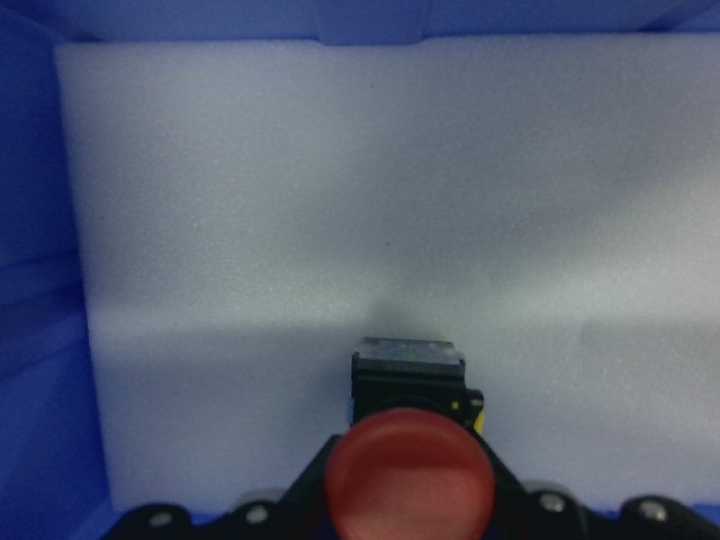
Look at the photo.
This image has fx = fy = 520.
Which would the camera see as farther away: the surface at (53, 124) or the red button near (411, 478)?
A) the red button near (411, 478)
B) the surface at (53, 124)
B) the surface at (53, 124)

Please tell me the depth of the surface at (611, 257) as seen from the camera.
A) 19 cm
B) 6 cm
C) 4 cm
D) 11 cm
A) 19 cm

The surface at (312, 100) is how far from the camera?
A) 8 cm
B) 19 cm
B) 19 cm

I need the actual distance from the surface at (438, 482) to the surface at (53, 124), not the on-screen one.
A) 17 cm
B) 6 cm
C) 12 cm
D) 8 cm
A) 17 cm

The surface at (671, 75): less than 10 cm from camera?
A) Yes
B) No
B) No

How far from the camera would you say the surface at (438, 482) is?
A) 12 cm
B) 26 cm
A) 12 cm

